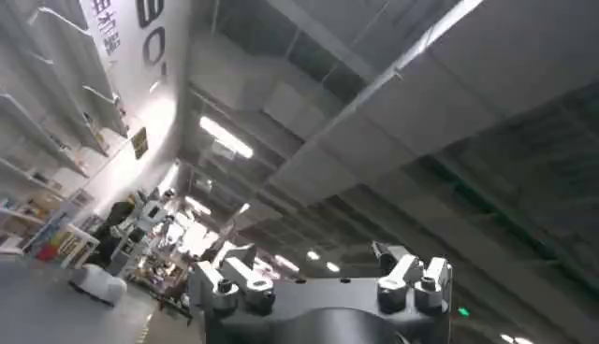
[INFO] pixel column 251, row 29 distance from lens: 4.637 metres
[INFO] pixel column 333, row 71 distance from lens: 4.553 metres
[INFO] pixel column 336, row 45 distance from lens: 3.829 metres
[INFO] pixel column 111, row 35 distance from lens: 2.985 metres
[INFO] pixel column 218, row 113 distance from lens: 6.867 metres
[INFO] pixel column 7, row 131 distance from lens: 2.386 metres
